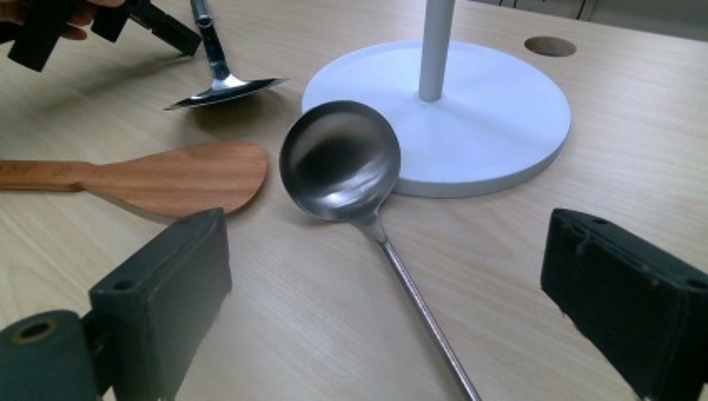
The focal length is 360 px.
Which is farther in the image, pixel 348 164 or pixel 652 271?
pixel 348 164

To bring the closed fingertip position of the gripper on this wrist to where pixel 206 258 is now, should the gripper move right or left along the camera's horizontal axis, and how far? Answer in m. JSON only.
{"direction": "left", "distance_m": 0.042}

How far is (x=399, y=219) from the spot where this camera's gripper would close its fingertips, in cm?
10.7

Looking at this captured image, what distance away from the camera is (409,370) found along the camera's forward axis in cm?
15.8

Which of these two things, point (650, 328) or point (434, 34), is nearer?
point (650, 328)

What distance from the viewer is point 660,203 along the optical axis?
217mm

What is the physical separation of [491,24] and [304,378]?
41.7 centimetres

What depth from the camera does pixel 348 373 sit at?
6.22 inches

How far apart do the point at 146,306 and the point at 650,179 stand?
28.4 centimetres

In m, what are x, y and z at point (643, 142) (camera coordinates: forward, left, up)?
(0.256, -0.207, 0.040)

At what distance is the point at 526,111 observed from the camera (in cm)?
26.9

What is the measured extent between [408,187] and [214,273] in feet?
0.520

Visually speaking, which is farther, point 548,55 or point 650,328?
point 548,55

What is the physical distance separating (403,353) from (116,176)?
21.8 cm

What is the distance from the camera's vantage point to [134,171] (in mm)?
248

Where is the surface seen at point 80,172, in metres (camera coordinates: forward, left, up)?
(0.248, 0.187, 0.018)

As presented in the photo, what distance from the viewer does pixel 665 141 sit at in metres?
0.257

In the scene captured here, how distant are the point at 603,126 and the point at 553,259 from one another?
0.779 feet

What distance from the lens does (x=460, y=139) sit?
25.1 centimetres

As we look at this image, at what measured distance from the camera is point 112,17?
33.8 cm

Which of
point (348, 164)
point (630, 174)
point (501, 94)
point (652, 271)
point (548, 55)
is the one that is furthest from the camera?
point (548, 55)

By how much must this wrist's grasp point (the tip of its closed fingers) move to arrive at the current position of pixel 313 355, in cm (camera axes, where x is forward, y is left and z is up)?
(5.2, 2.7, -6.4)

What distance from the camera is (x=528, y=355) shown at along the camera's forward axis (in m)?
0.160

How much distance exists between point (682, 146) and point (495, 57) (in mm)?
157

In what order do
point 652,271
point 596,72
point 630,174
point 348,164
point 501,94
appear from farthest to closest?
point 596,72, point 501,94, point 630,174, point 348,164, point 652,271

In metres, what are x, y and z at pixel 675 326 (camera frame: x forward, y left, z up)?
(0.061, -0.054, -0.021)

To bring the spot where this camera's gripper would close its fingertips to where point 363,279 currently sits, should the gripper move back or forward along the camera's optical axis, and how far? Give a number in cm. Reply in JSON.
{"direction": "forward", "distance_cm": 7.8}
